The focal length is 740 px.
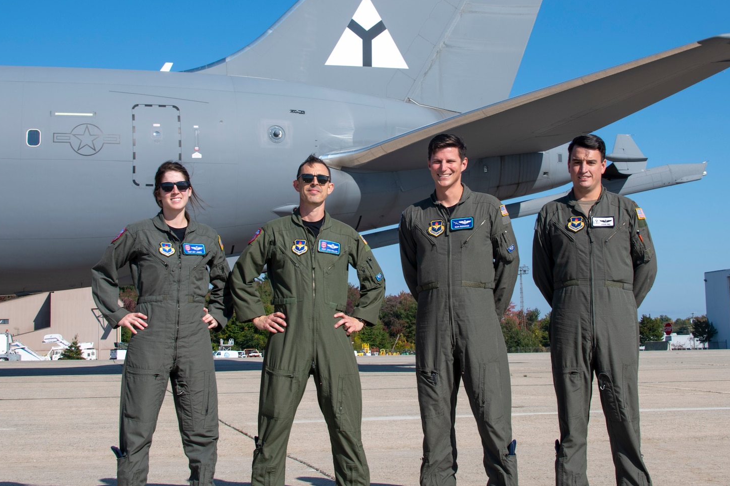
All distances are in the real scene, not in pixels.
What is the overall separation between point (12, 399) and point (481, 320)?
7.76 meters

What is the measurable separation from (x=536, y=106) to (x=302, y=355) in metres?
8.24

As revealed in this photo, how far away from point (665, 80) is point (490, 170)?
3.34 m

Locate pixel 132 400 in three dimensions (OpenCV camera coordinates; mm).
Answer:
(-1180, 799, 3684)

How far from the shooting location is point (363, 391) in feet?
34.4

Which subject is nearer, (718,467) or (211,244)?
(211,244)

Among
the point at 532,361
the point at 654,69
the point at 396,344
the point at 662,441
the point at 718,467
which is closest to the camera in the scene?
the point at 718,467

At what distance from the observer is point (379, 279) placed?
4181 mm

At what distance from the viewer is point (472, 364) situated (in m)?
3.77

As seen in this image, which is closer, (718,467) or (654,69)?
(718,467)

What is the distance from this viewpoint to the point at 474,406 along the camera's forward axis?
3.81 m

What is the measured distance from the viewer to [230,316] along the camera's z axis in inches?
159

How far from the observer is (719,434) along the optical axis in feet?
21.4

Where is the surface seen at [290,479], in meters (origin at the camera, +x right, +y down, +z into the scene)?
(-0.49, 1.55, 4.77)

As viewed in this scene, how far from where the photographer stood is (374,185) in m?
12.8

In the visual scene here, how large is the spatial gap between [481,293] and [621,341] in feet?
2.49

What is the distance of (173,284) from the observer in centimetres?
387

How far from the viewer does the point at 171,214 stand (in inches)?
157

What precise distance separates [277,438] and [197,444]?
414mm

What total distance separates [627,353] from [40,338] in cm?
6496

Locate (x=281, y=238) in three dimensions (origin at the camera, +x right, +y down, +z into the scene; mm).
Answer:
(-458, -25, 4016)

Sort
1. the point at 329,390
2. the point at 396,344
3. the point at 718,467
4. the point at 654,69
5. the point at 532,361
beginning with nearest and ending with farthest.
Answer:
the point at 329,390 → the point at 718,467 → the point at 654,69 → the point at 532,361 → the point at 396,344

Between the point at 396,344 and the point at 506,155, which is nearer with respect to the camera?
the point at 506,155
